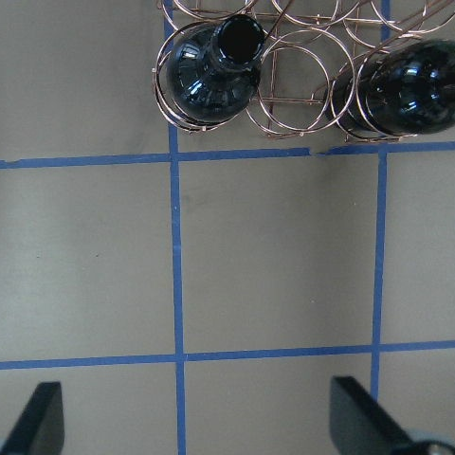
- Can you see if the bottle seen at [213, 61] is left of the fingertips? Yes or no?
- no
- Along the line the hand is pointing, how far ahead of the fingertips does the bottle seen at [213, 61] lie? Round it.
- 0.11 meters
